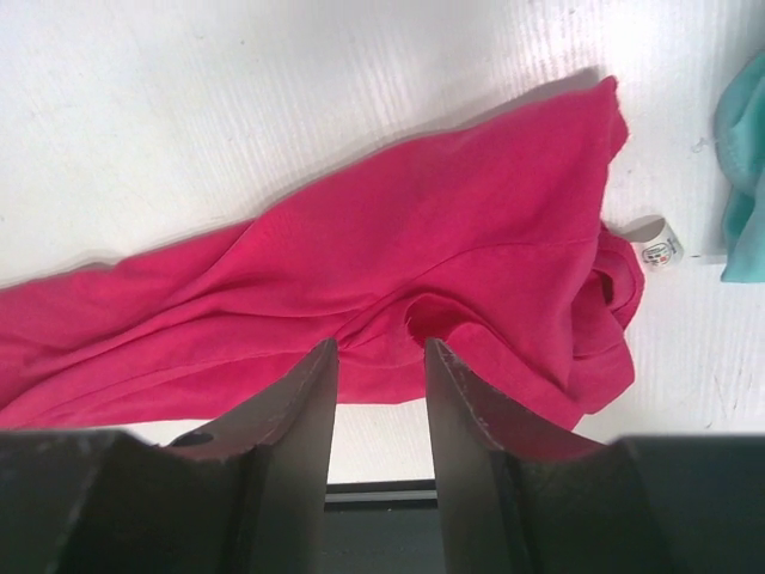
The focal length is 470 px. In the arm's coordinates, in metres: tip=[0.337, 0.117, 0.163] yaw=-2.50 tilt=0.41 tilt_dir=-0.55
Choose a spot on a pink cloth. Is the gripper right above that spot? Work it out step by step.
Pink cloth: pixel (466, 238)
Going straight down, the gripper lands at: (416, 221)
Error right in the picture ≈ 0.027 m
Error up in the picture ≈ -0.009 m
Picture right, in the arm's axes = (cos(yaw), sin(yaw)) = (cos(-2.50), sin(-2.50)) = (-0.801, -0.598)
Picture up, in the arm's axes = (-sin(yaw), cos(yaw)) = (0.598, -0.801)
Move = error right * picture right + error up * picture up = 0.027 * (-0.801, -0.598) + (-0.009) * (0.598, -0.801) = (-0.027, -0.009) m
Goal = tip + move = (0.337, 0.117) + (-0.027, -0.009) = (0.310, 0.108) m
Length of the move = sqrt((-0.027)^2 + (-0.009)^2) = 0.028 m
Lined up (within 0.02 m)? 0.028 >= 0.02, so no
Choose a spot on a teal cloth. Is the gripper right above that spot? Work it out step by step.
Teal cloth: pixel (739, 118)
Going straight down, the gripper lands at: (416, 221)
Error right in the picture ≈ 0.149 m
Error up in the picture ≈ 0.054 m
Picture right, in the arm's axes = (cos(yaw), sin(yaw)) = (cos(-2.50), sin(-2.50)) = (-0.801, -0.598)
Picture up, in the arm's axes = (-sin(yaw), cos(yaw)) = (0.598, -0.801)
Move = error right * picture right + error up * picture up = 0.149 * (-0.801, -0.598) + 0.054 * (0.598, -0.801) = (-0.087, -0.132) m
Goal = tip + move = (0.337, 0.117) + (-0.087, -0.132) = (0.250, -0.015) m
Length of the move = sqrt((-0.087)^2 + (-0.132)^2) = 0.158 m
Lined up (within 0.02 m)? 0.158 >= 0.02, so no
